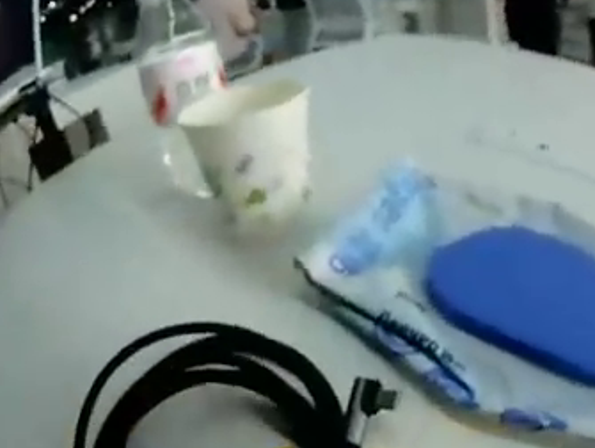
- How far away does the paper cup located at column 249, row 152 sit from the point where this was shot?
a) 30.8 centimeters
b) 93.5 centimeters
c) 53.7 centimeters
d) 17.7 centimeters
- d
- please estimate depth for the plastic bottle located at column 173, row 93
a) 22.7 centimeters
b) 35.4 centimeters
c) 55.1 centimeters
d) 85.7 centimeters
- a
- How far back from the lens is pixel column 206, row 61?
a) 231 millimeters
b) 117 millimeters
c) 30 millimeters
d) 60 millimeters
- a
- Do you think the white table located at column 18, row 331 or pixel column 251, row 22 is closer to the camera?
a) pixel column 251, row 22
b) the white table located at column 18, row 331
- b
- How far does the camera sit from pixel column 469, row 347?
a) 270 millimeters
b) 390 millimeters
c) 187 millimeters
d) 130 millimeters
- d
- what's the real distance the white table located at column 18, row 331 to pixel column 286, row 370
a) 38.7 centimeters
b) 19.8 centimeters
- b
